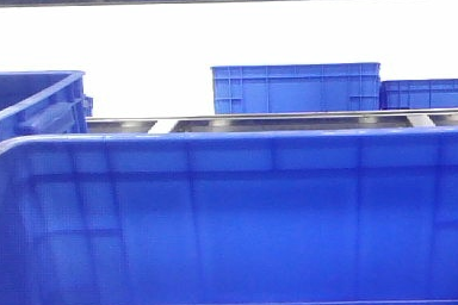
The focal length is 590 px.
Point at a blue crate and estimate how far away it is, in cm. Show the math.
Pixel: (322, 86)
Edge pixels: (214, 90), (379, 86)
Apparent size = sqrt((379 - 214)**2 + (90 - 86)**2) = 165 px
Actual size ~ 41.8 cm
Distance from the camera = focal length * actual size / apparent size = 590 * 41.8 / 165 = 149.5 cm
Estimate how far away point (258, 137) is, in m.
0.471
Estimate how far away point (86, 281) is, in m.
0.524
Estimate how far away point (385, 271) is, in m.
0.519
